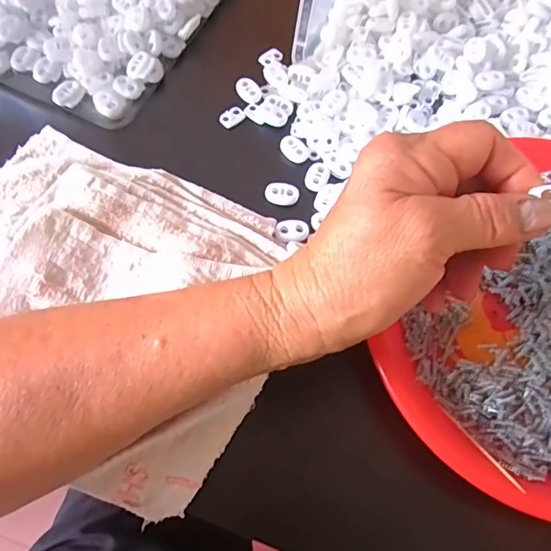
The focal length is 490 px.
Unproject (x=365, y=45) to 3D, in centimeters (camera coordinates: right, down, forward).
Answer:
(6.8, -17.4, 37.3)

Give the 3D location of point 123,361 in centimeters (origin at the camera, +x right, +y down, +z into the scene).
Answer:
(-6.4, 3.6, 20.8)

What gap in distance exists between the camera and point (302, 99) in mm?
364

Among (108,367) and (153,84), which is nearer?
(108,367)

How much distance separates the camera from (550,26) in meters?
0.385

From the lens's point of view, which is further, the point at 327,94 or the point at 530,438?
the point at 327,94

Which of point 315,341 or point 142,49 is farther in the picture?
point 142,49

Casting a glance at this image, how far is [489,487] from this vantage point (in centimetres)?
25.0

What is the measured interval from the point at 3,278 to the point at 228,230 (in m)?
0.132

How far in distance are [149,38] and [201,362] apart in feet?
0.912

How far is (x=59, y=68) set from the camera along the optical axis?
36.4 centimetres

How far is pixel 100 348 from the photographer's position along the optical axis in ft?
0.683

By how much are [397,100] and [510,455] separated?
247mm

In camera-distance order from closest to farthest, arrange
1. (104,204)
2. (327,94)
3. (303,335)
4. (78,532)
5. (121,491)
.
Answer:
(303,335), (121,491), (104,204), (327,94), (78,532)

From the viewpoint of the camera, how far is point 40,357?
20.8 cm

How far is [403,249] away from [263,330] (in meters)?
0.066

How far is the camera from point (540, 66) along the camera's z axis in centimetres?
37.4

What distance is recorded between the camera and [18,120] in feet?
1.163

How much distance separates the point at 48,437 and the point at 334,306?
5.16 inches

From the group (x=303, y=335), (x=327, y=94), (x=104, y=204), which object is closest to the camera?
(x=303, y=335)

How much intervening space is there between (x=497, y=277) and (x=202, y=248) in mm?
186

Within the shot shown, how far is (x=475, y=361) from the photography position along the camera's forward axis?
29.5 cm

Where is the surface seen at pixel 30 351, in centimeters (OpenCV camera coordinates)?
(-10.4, 3.2, 21.0)
